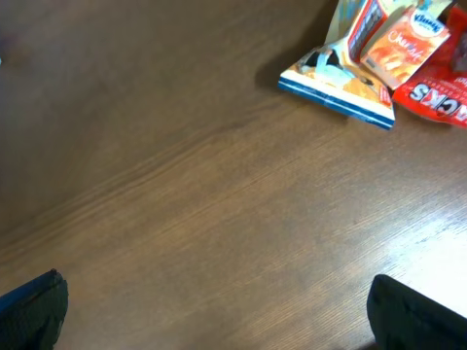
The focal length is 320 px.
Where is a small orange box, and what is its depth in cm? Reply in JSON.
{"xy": [399, 52], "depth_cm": 34.5}
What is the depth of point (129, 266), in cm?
41.9
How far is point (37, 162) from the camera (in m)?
0.454
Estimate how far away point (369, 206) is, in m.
0.394
